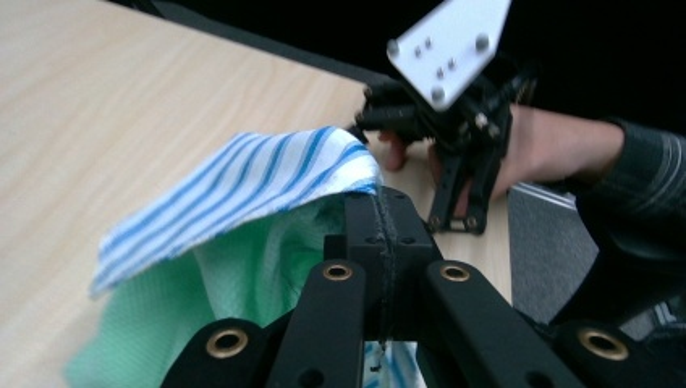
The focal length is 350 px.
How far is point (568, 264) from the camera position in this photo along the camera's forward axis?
1.170 meters

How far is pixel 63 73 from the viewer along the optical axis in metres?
0.313

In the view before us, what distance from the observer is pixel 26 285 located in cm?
19.7

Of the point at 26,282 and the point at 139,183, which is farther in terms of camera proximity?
the point at 139,183

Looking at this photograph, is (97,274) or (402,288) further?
(97,274)

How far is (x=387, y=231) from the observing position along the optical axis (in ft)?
0.296

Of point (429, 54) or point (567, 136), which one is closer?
point (429, 54)

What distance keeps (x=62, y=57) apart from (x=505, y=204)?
0.429 m

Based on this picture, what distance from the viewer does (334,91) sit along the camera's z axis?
370 mm

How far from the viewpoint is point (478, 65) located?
7.00 inches

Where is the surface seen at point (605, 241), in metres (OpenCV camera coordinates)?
(0.229, 0.041, 0.304)

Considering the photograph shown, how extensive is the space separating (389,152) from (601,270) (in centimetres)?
28.0

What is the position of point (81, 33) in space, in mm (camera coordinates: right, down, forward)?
(-266, -164, 355)

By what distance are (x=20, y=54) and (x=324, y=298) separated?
413mm

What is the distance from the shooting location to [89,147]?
0.874 ft

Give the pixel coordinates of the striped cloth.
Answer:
[243,183]

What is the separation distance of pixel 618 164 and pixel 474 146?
126 millimetres

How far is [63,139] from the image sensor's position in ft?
0.874
